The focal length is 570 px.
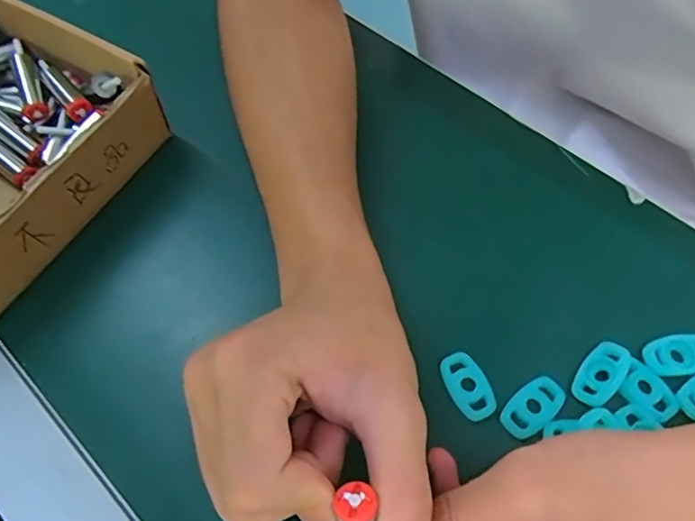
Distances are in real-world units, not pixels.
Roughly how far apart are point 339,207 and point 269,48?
0.10 metres

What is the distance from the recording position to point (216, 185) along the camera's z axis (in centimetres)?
40.3

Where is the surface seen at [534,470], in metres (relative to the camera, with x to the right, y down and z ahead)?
(0.063, 0.071, 0.195)

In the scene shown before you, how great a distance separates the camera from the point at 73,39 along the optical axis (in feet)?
1.11

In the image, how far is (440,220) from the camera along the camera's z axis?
0.36m

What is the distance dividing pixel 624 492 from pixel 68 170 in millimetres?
278

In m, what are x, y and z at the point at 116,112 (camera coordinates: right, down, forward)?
(-0.121, -0.078, 0.297)

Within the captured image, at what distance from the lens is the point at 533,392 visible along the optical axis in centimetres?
27.1

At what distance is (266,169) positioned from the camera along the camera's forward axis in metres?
0.29

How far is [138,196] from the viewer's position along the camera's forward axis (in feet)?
1.15

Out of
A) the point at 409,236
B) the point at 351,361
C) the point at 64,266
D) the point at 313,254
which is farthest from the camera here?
the point at 409,236

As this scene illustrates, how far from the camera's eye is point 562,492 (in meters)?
0.19

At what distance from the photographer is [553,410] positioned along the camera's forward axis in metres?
0.27

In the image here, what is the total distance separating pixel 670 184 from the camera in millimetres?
381

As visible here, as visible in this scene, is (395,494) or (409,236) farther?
(409,236)

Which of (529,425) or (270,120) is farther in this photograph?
(270,120)

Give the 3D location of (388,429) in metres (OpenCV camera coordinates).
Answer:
(0.014, 0.058, 0.198)

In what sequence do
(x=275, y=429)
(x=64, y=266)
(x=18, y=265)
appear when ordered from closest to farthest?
(x=275, y=429)
(x=18, y=265)
(x=64, y=266)

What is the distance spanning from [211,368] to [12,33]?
28.6cm

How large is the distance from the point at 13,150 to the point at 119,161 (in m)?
0.07

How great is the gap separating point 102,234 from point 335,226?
15.9cm

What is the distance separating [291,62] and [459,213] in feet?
0.45

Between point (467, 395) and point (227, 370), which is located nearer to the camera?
point (227, 370)
